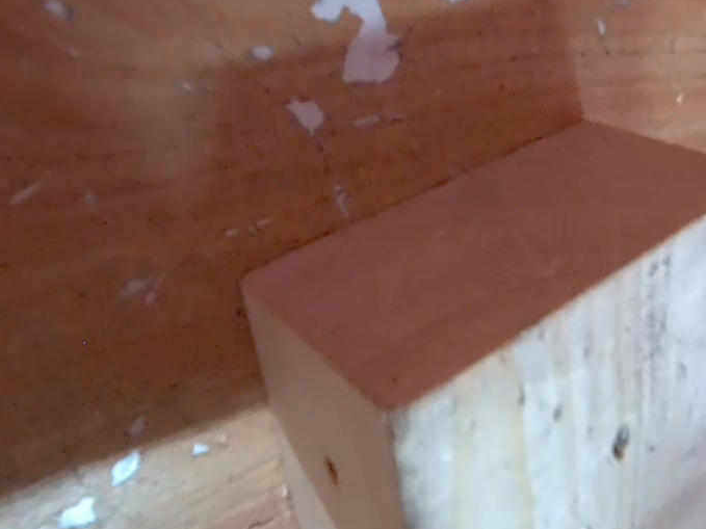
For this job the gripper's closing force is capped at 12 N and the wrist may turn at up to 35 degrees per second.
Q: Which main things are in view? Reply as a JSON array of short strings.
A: ["rectangular block", "wooden surface with pale paint flecks"]
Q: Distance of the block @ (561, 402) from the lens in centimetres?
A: Roughly 9.3 cm
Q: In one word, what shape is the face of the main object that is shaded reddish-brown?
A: Rectangular
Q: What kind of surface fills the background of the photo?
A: Worn, paint-flecked wood
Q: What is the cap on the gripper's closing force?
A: The gripper's closing force is capped at 12 N.
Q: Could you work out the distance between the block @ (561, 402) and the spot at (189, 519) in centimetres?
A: Roughly 6.1 cm
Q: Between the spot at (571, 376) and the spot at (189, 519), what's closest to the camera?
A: The spot at (571, 376)
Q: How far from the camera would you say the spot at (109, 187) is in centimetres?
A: Roughly 9.1 cm
